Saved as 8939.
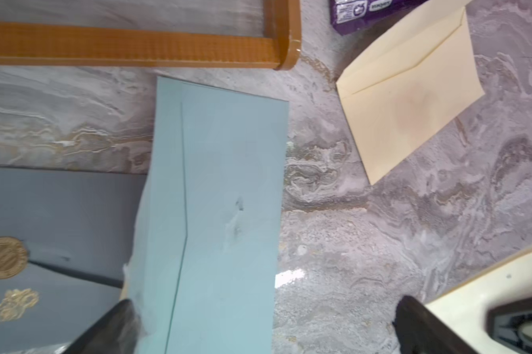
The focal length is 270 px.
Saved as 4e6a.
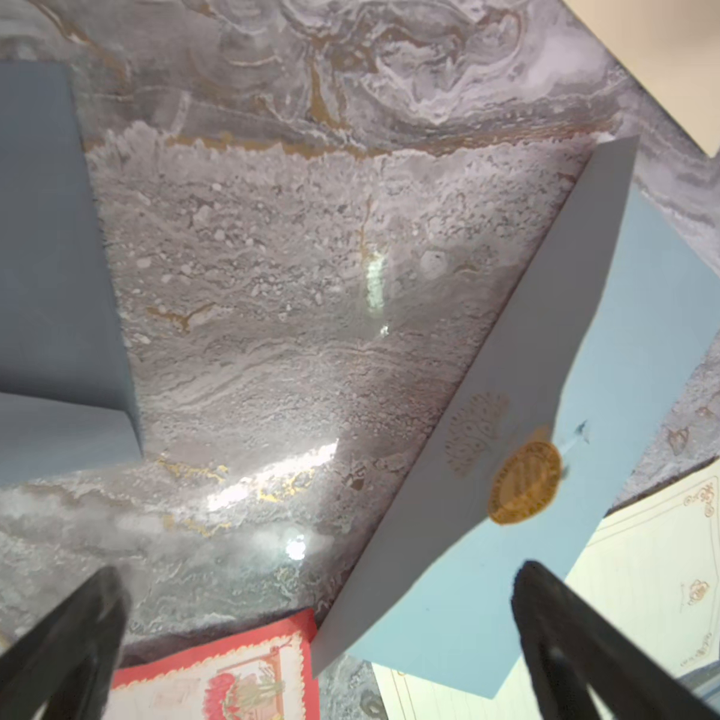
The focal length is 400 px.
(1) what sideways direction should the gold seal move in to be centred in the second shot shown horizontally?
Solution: Left
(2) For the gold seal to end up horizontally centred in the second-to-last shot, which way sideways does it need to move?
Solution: Right
